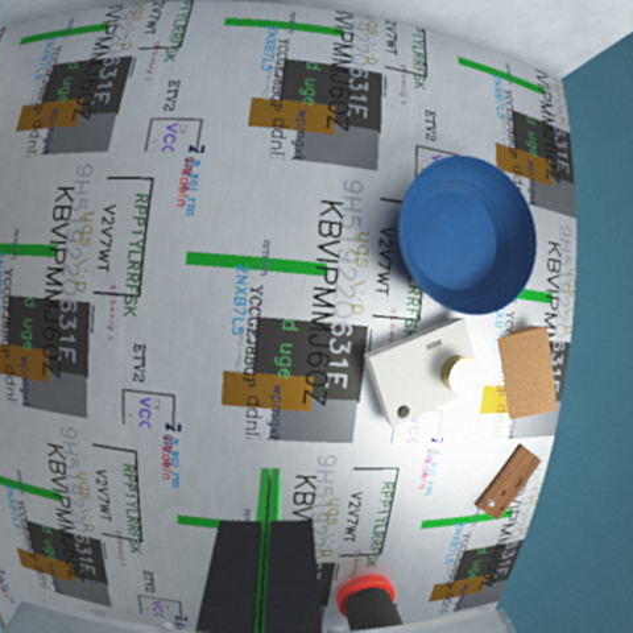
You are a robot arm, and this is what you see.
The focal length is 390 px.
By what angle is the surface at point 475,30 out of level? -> about 90 deg
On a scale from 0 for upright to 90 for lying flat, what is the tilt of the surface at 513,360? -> about 60 deg
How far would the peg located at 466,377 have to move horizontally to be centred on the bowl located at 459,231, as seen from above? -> about 16.6 centimetres
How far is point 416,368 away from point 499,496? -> about 26.6 centimetres
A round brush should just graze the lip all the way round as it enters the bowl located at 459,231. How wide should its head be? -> about 18.5 centimetres
